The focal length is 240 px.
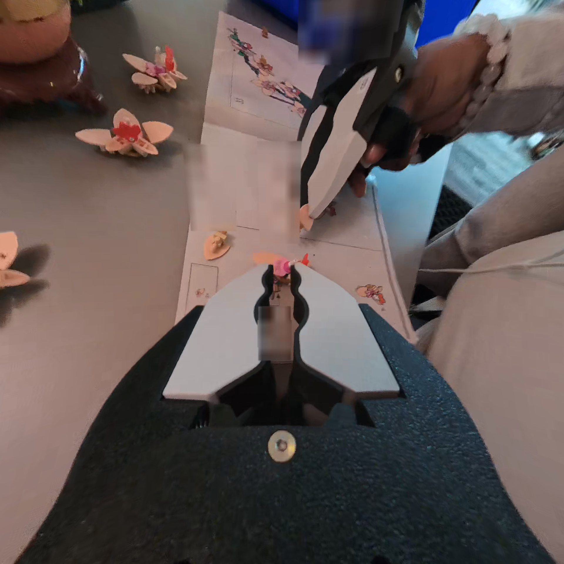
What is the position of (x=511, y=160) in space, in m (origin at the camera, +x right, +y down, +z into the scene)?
(2.285, -1.209, 2.355)

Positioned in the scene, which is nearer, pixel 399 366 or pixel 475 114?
pixel 399 366

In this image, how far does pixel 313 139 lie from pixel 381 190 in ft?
0.382

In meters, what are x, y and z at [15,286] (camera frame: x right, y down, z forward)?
(-0.135, 0.002, 0.120)

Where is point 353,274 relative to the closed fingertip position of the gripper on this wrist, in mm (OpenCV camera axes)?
(60, 3, 55)

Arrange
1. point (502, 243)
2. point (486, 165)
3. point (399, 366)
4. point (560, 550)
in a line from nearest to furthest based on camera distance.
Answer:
point (399, 366), point (560, 550), point (502, 243), point (486, 165)

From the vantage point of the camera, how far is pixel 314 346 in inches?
3.03

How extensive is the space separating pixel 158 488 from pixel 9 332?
0.127 meters

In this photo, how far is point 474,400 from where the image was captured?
0.159 m

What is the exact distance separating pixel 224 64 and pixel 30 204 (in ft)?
0.742

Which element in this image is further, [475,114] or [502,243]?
[502,243]

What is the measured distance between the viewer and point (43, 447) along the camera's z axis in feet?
0.335

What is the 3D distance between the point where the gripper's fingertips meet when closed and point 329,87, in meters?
0.148

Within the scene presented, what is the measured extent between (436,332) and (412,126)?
0.539 ft

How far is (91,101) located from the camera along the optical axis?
159mm

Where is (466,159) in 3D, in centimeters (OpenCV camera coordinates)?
(157.1, -104.4, 202.0)

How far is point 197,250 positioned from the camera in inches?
6.29

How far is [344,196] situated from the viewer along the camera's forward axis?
9.07 inches

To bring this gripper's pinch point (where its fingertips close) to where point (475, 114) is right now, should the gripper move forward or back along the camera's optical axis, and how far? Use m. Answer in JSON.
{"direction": "forward", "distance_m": 0.044}

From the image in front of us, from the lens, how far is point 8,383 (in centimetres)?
10.6

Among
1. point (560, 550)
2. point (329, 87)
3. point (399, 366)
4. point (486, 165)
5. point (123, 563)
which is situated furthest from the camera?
point (486, 165)

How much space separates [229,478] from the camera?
4.5cm

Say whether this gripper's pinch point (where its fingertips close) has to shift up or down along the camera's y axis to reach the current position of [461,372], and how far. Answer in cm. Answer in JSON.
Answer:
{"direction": "down", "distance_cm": 7.5}

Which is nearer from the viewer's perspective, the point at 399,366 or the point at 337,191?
the point at 399,366

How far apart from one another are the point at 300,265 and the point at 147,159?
145mm

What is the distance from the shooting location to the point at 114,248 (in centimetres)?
14.2

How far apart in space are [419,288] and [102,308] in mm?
304
